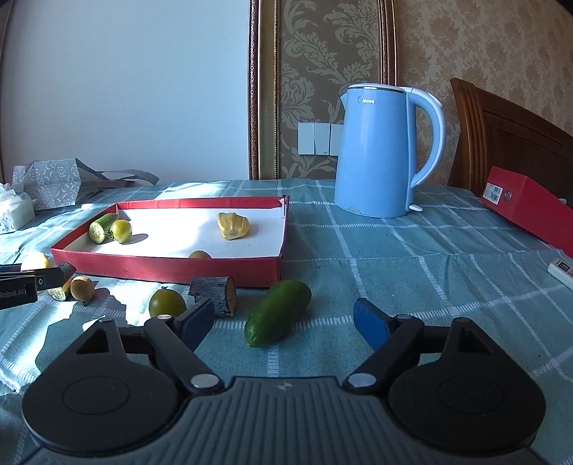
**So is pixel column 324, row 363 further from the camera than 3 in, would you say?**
Yes

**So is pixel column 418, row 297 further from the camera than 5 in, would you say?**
Yes

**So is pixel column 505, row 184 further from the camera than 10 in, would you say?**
Yes

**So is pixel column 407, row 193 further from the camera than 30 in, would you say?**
No

